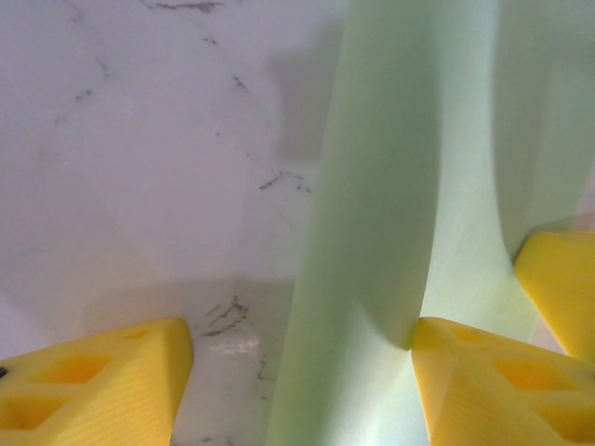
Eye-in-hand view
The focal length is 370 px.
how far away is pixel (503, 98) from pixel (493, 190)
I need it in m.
approx. 0.025 meters
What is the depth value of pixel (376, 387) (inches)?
approx. 4.2 inches
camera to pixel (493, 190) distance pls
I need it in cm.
approx. 10.1 centimeters
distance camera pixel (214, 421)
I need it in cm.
approx. 10.0 centimeters
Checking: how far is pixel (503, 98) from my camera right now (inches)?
approx. 3.7 inches
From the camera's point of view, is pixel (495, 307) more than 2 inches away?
yep
